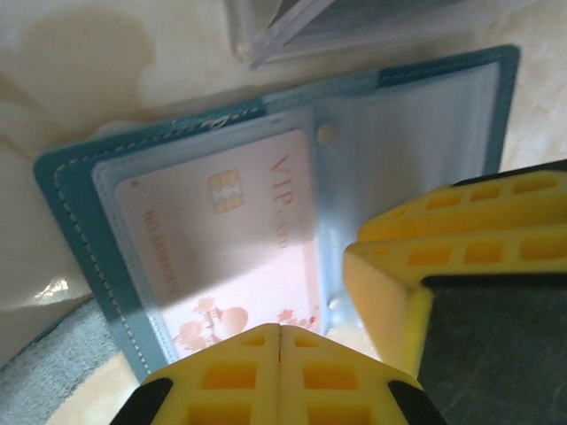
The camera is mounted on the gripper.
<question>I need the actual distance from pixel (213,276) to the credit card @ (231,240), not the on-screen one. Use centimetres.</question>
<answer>1.2 cm</answer>
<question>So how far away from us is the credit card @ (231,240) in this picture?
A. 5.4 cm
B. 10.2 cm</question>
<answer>B. 10.2 cm</answer>
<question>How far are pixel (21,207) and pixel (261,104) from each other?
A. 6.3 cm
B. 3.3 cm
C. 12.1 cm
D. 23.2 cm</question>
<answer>A. 6.3 cm</answer>
